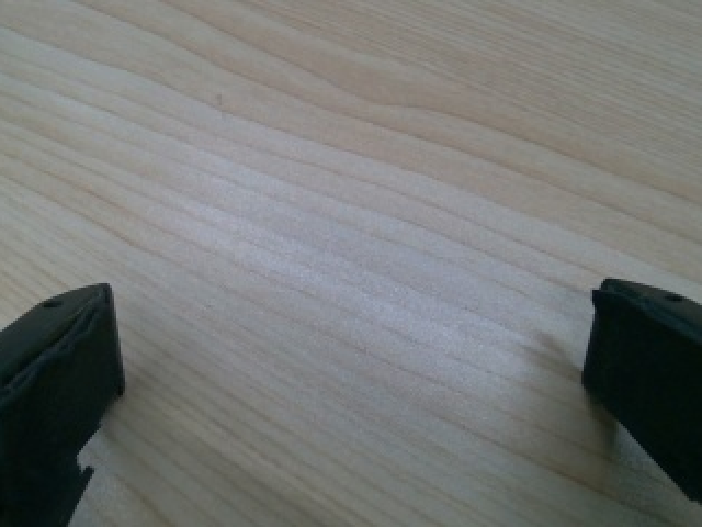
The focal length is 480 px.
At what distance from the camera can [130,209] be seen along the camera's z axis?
11.1 cm

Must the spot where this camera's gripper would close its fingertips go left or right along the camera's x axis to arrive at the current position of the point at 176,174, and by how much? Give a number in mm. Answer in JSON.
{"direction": "left", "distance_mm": 43}

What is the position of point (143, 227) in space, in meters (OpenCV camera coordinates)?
(-0.049, -0.009, 0.109)

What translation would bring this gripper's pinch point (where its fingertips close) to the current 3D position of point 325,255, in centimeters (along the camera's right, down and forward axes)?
(-0.5, -0.8, -0.3)

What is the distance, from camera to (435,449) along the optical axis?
9.3 cm

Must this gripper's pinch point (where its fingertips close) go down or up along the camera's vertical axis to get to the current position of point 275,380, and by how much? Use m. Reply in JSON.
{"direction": "down", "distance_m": 0.017}

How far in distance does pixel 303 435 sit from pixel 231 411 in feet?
0.049

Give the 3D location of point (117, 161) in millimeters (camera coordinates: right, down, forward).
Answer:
(-60, -26, 117)

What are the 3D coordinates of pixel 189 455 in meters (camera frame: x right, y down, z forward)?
(-0.031, 0.037, 0.089)

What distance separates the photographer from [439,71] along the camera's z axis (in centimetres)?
13.8

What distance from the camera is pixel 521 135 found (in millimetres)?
130

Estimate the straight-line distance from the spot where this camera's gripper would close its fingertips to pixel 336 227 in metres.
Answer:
0.015

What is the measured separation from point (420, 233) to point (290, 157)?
38 millimetres

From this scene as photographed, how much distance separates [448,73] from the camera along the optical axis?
0.138 m

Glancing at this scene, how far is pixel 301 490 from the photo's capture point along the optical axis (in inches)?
3.46

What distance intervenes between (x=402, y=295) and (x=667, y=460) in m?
0.053

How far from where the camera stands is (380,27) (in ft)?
0.477

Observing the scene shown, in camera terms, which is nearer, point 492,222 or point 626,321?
point 626,321

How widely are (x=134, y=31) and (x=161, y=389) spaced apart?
0.109 metres

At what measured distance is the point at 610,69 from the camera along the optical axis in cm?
14.3

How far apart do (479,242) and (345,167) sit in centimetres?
3.7

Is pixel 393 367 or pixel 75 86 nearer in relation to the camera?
pixel 393 367

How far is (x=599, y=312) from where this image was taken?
0.084 metres

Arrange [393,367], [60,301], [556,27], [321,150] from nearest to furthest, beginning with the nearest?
[60,301], [393,367], [321,150], [556,27]

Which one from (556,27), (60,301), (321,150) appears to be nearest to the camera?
(60,301)

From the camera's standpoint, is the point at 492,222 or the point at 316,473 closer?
the point at 316,473
